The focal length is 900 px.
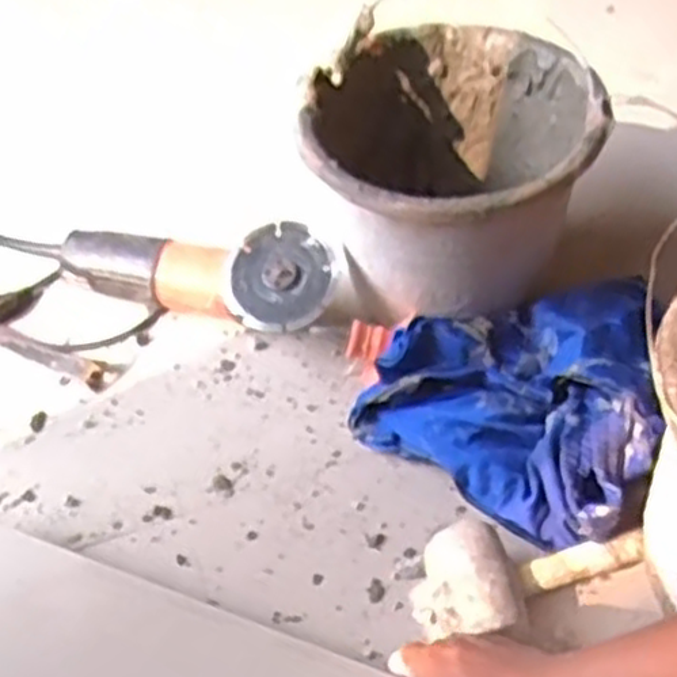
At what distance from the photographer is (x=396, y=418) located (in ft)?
2.345

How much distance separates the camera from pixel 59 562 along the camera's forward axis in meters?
0.656

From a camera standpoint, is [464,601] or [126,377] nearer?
[464,601]

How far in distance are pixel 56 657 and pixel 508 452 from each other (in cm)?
35.1

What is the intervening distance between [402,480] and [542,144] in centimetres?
35.3

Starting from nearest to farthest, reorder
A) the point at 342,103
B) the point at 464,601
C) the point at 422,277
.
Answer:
the point at 464,601 < the point at 422,277 < the point at 342,103

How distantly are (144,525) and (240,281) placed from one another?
224 millimetres

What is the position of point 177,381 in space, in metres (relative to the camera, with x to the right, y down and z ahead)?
(-0.142, 0.040, 0.825)

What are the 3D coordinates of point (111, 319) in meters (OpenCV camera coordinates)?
(-0.211, -0.016, 0.887)

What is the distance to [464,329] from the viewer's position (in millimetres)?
749

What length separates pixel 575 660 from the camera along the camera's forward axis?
1.410 feet

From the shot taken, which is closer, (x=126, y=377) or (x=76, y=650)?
(x=76, y=650)

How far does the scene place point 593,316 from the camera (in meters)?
0.715

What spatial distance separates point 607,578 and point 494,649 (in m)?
0.174

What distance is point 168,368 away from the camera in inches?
32.90

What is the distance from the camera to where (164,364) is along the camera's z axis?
84.2 cm

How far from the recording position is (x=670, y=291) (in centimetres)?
89.3

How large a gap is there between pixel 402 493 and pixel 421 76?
16.25 inches

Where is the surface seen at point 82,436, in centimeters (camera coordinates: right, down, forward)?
(-21.4, 8.4, 78.5)

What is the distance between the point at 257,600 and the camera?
2.154 ft

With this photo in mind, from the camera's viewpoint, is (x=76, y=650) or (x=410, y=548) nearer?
(x=76, y=650)

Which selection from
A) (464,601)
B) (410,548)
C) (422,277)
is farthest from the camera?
(422,277)

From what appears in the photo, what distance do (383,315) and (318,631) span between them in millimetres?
323
